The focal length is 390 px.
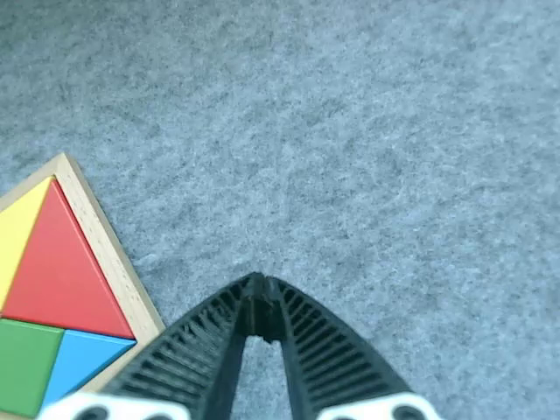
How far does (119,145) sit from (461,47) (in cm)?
17.7

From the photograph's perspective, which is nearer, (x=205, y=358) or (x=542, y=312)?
(x=205, y=358)

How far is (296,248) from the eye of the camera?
167 millimetres

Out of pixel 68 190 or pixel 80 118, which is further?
pixel 80 118

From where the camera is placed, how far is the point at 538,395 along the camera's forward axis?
0.129 m

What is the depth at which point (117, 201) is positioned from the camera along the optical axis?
0.647 ft

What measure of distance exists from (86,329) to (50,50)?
0.191 m

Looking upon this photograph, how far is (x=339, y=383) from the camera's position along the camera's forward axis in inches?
3.31

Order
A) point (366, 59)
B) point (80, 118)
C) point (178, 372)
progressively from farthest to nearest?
point (80, 118)
point (366, 59)
point (178, 372)

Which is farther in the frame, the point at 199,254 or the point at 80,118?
the point at 80,118

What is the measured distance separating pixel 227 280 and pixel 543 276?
121mm

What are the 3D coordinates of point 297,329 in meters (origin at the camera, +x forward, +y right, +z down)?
(0.101, 0.002, 0.031)

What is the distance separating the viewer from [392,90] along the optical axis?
7.25 inches

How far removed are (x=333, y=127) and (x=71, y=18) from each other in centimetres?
20.3

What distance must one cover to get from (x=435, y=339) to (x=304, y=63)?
0.143 metres

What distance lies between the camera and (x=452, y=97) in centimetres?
17.5

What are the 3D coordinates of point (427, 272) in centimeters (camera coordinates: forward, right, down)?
(15.2, 5.2, 2.4)

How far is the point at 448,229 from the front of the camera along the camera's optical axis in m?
0.156

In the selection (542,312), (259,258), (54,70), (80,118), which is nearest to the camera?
(542,312)

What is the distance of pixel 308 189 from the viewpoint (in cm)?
17.6

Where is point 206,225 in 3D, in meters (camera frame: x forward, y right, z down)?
(0.181, -0.039, 0.007)

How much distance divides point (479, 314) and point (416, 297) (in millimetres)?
22

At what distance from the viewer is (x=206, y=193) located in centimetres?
18.7
